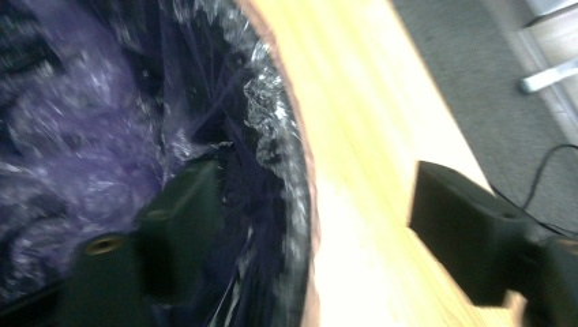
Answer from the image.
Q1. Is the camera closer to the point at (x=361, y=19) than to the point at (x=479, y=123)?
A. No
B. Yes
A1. B

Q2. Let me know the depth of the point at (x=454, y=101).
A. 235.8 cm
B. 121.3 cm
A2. B

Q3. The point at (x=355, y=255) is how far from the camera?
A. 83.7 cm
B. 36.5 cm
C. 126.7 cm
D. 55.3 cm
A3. B

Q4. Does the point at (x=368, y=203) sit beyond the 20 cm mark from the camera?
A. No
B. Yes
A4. B

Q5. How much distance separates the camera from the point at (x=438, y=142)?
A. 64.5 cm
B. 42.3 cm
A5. B

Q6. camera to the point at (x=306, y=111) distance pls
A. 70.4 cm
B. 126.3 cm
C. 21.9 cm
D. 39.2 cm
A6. D

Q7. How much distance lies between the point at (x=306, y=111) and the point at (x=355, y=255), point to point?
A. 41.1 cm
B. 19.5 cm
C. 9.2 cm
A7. B

